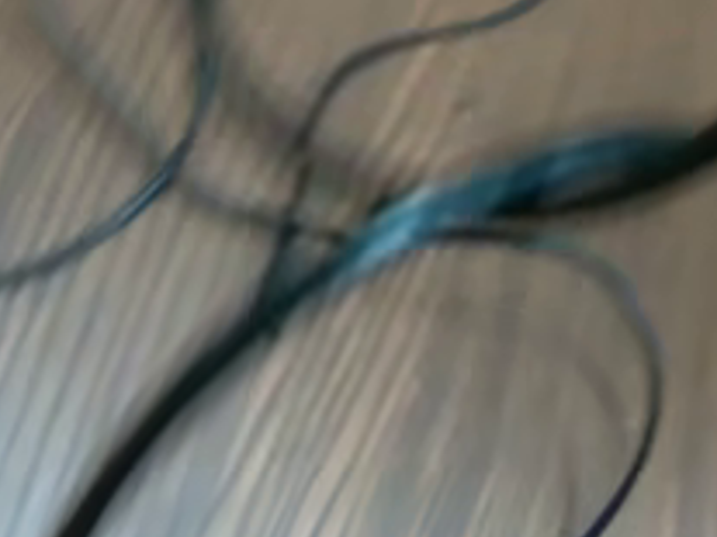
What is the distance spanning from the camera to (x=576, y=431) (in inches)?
17.09

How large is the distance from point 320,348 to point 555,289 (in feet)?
0.33

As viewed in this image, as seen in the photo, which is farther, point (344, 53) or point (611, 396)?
point (344, 53)

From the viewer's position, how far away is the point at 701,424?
0.45 meters

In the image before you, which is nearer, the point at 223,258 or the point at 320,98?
the point at 223,258

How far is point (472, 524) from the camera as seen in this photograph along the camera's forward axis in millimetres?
411

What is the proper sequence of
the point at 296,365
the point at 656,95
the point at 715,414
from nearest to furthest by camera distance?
the point at 296,365 → the point at 715,414 → the point at 656,95

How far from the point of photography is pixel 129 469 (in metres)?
0.39

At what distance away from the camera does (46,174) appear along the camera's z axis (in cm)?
42.8

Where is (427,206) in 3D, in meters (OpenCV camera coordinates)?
(0.029, -0.026, 0.458)

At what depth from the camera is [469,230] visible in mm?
458

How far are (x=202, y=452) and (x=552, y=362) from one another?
14.0 cm

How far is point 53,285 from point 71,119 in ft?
0.22

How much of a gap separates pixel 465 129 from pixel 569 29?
8.1 centimetres

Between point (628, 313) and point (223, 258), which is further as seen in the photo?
point (628, 313)

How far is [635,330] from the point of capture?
1.498ft

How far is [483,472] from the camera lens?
1.378 feet

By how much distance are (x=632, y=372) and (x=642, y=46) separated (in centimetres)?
16.3

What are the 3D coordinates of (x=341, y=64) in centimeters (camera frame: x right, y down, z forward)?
(-0.6, -8.7, 47.6)

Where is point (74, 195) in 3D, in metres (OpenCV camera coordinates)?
(-0.103, -0.027, 0.427)

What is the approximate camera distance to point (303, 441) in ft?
1.35

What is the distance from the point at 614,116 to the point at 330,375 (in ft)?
0.60

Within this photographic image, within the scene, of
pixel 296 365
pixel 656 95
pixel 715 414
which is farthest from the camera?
pixel 656 95
